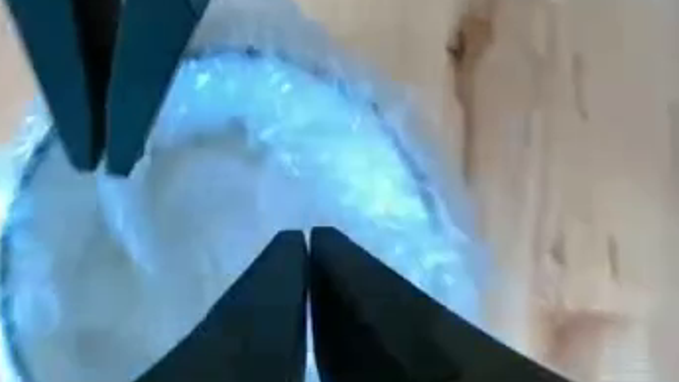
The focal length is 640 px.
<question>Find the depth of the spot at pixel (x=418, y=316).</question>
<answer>Roughly 0.076 m.</answer>
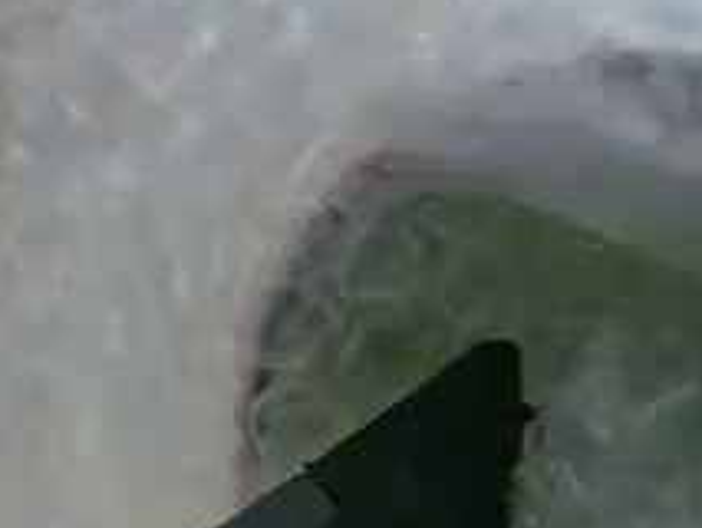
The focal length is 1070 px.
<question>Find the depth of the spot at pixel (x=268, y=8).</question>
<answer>Roughly 0.231 m.</answer>
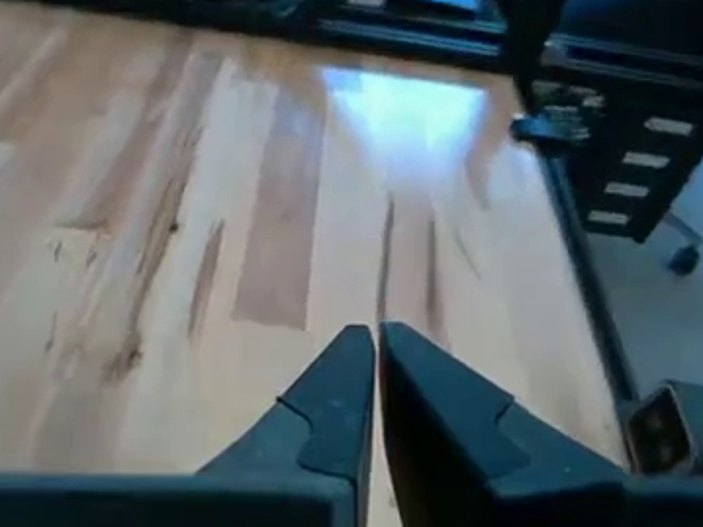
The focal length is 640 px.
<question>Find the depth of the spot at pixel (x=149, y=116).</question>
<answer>Roughly 0.510 m.</answer>
